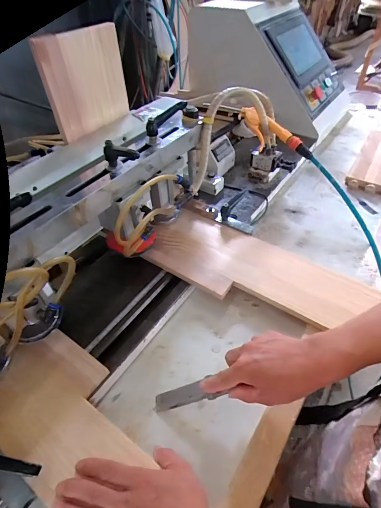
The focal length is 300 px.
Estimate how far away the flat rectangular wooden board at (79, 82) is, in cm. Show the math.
Edge pixels: (71, 30), (91, 133)
True size ≈ 18.2 cm
Size in the image = √((91 − 71)² + (133 − 30)²) = 105 px
Depth = focal length × true size ÷ size in the image = 300 × 18.2 ÷ 105 = 52.0 cm
